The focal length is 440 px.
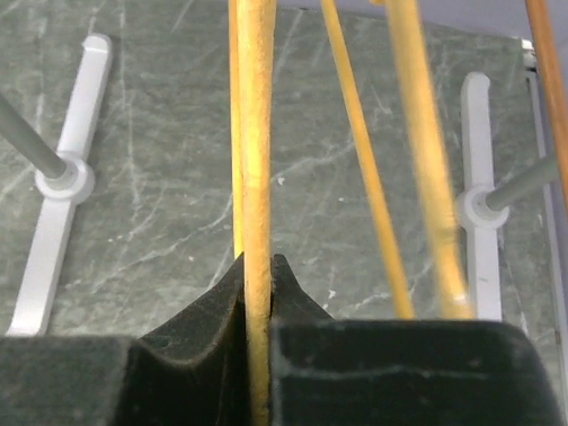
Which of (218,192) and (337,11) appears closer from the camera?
(218,192)

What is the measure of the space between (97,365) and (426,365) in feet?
0.08

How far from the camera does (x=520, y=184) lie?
45.8 centimetres

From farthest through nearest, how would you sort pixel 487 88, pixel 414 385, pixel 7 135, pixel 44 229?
pixel 487 88
pixel 44 229
pixel 7 135
pixel 414 385

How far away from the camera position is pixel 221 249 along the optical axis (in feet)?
1.68

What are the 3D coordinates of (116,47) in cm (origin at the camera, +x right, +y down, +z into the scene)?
(-21.6, -21.3, 56.4)

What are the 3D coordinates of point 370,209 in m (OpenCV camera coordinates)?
(0.106, -0.005, 0.545)

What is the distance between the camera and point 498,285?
51.8cm

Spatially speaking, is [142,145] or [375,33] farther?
[375,33]

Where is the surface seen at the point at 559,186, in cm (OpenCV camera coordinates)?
(37.9, -3.7, 60.6)

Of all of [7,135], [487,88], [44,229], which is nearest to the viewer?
[7,135]

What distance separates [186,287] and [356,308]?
0.20 metres

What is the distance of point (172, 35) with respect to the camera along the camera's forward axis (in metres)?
0.58

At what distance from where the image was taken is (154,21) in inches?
22.88

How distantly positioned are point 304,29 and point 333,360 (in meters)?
0.63

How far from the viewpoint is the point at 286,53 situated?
591 mm

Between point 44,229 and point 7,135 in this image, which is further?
point 44,229

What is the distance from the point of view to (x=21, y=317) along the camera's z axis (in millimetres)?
448

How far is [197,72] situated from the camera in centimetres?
56.8

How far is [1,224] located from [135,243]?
15.0 centimetres

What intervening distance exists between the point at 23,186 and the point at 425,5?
56.6 centimetres

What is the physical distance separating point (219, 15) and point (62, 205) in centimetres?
32.3

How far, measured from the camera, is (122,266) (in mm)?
493
